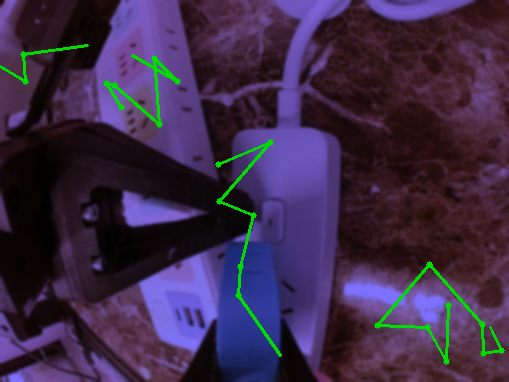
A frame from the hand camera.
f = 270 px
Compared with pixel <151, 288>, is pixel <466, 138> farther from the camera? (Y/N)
N
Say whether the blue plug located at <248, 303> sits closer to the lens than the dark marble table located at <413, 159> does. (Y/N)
Y
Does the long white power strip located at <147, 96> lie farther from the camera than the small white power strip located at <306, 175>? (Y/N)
Y
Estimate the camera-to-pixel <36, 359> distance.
54.3 centimeters
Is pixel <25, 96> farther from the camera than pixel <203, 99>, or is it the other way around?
pixel <203, 99>
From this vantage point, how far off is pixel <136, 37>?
14.3 centimeters
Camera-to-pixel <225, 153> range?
15.6 centimeters
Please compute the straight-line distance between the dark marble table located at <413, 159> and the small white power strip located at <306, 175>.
4.9 centimeters
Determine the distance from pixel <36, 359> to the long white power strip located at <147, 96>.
90.1 centimeters
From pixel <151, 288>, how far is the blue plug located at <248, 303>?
12.9 centimeters
